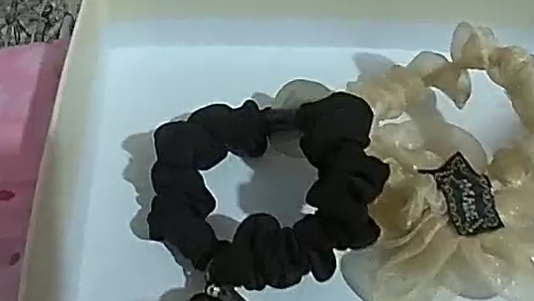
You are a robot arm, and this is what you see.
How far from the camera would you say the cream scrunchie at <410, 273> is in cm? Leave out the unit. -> 15.0
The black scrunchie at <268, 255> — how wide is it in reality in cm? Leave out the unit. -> 6.0
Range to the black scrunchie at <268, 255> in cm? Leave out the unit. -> 14.6
